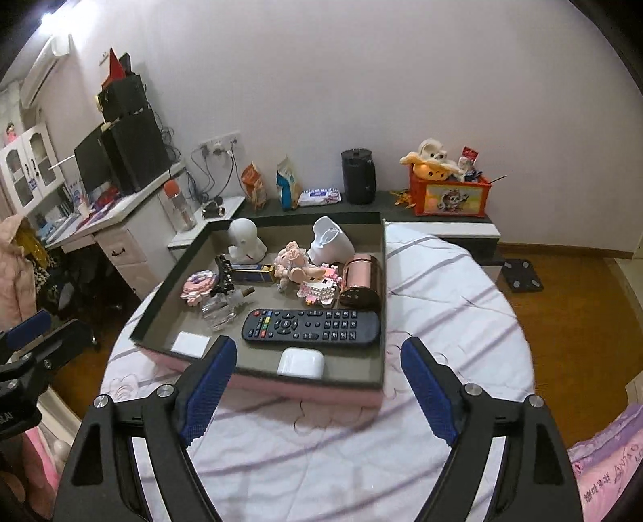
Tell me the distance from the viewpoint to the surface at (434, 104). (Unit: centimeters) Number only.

85.1

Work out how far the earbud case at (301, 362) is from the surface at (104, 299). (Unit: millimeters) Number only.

1931

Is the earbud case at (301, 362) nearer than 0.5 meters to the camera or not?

yep

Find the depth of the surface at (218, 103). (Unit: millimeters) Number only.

942

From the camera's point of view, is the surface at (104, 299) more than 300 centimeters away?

nope

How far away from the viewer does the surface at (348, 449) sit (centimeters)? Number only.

16.7

